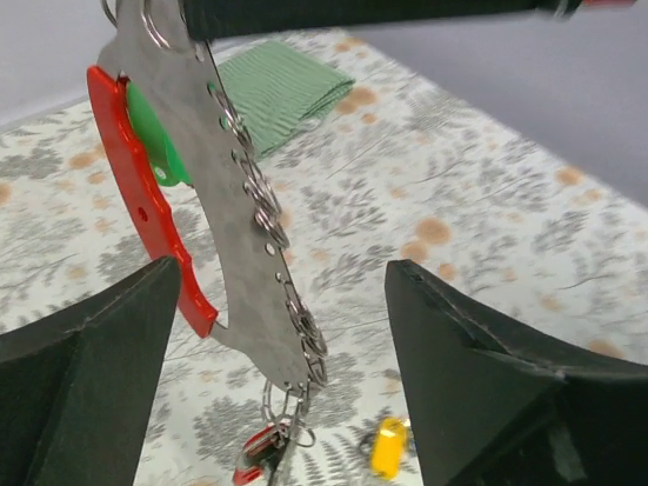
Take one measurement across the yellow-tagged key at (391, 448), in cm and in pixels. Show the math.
True span ≈ 2.5 cm
Edge pixels: (373, 444), (403, 452)
Span in the image = √((403 − 373)² + (452 − 444)²) = 31 px
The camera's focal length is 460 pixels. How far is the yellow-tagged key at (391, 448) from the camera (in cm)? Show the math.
Distance from the camera = focal length × true span ÷ span in the image = 460 × 2.5 ÷ 31 = 37.1 cm
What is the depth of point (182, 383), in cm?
39.3
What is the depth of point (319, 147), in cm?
60.6
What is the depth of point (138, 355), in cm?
11.2
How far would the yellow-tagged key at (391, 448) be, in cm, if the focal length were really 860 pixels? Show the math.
Distance from the camera = focal length × true span ÷ span in the image = 860 × 2.5 ÷ 31 = 69.4 cm
